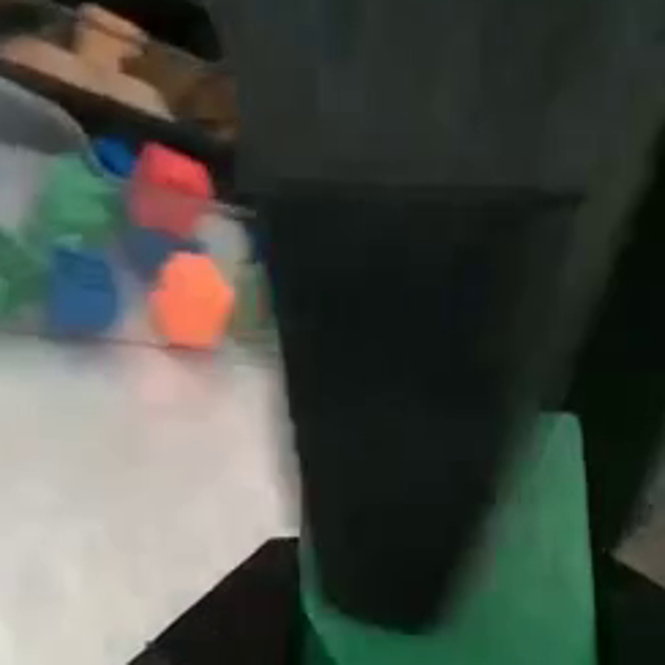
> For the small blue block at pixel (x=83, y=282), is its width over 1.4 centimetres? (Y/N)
Y
